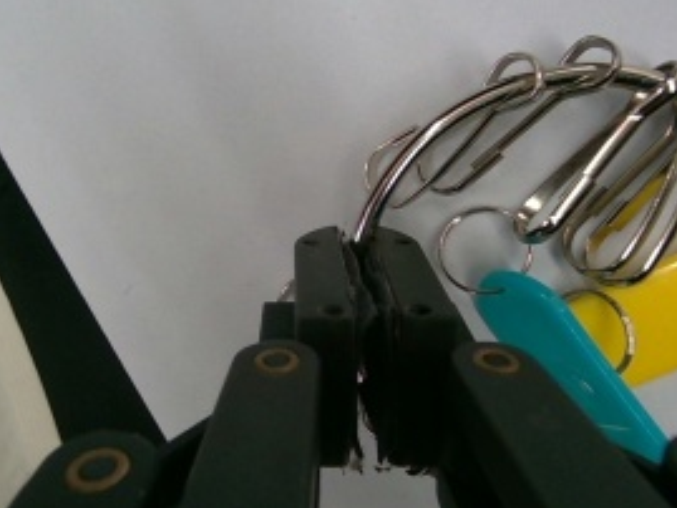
Relative to the camera, the teal key tag near 562,355 sits at a depth of 0.103 m.
The straight-line distance between the point at 18,94 and the teal key tag near 562,355 is 0.136 m.
The point at 653,54 lies at roughly 0.103 m from the camera.
Measured from the camera, the point at 18,94 is 0.130 m away.
In camera coordinates, the point at 582,199 has a depth of 0.106 m.
The image puts the point at 358,21 at a depth of 0.111 m.
Seen from the camera, the point at 592,237 lies at a depth of 0.107 m.
The distance from the camera to the point at 328,172 is 0.119 m.
